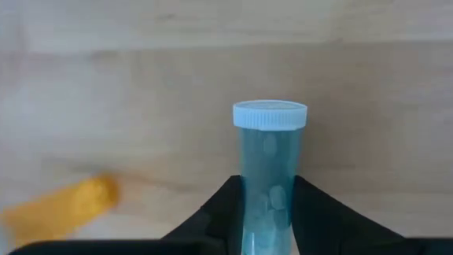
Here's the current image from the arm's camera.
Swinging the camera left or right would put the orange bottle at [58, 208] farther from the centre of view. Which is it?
Right
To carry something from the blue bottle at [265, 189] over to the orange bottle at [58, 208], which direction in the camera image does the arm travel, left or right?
Left
